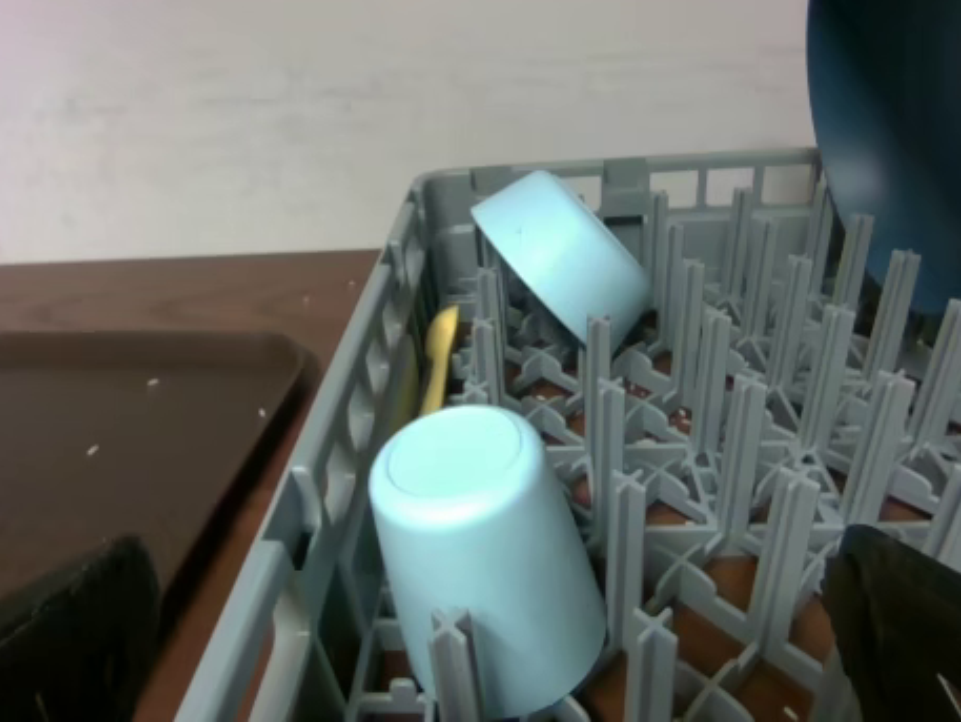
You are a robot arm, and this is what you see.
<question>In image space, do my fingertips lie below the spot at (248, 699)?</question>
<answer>no</answer>
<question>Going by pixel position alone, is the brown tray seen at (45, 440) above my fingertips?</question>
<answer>yes</answer>
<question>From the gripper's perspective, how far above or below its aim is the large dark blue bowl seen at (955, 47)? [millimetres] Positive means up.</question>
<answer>+64</answer>
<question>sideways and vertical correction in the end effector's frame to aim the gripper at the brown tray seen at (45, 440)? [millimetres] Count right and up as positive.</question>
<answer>-266, -156</answer>
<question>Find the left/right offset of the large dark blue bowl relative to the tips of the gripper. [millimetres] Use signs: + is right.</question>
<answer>+232</answer>
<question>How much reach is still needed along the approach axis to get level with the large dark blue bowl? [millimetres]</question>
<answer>292</answer>
